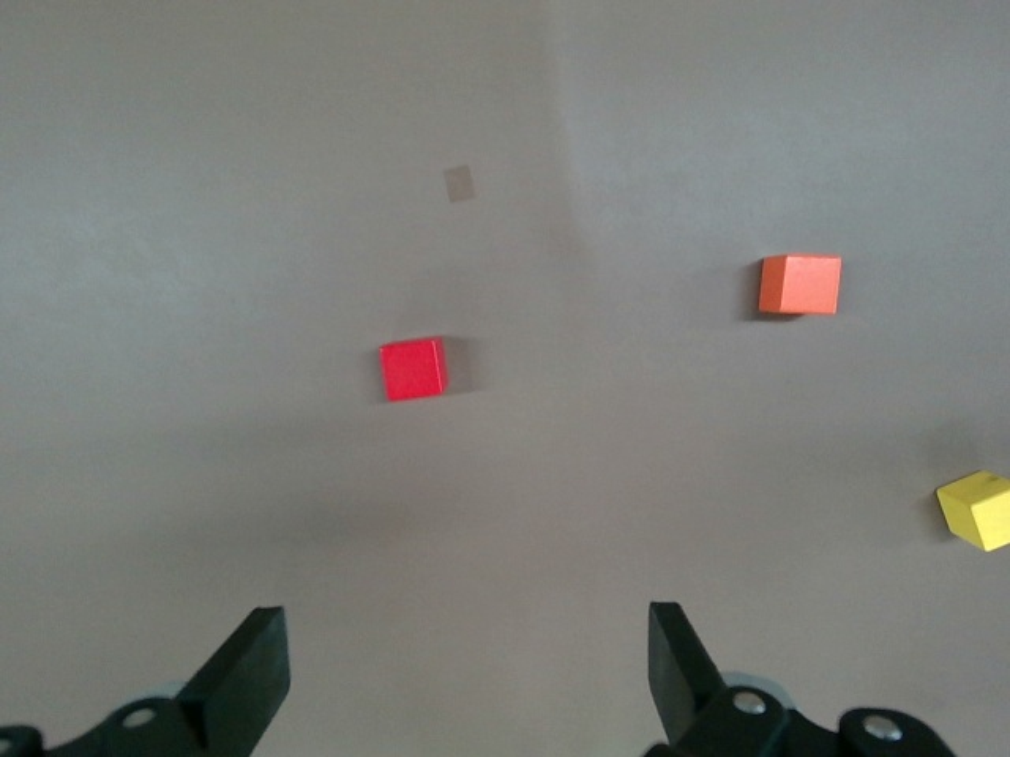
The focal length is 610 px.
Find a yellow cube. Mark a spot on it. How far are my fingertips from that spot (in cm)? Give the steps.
Where the fingertips would meet: pixel (471, 616), depth ~ 16.4 cm
Yellow cube: pixel (977, 508), depth ~ 54.7 cm
Forward = object depth - fingertip depth = 54.7 - 16.4 = 38.3 cm
Right of the fingertips ~ 43.2 cm
Down from the fingertips ~ 4.9 cm
Distance = sqrt(forward**2 + right**2 + down**2) = sqrt(38.3**2 + 43.2**2 + 4.9**2) = 57.9 cm
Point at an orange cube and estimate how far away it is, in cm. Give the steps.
Pixel: (800, 284)
Opposite edges: (800, 254), (800, 314)
Span in the image = 314 - 254 = 60 px
Physical span ~ 5.0 cm
Depth = focal length * physical span / span in the image = 610 * 5.0 / 60 = 50.8 cm
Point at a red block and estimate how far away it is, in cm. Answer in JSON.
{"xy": [414, 371], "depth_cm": 53.5}
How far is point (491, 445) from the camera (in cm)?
58.6
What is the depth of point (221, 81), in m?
0.534
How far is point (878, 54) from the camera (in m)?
0.531
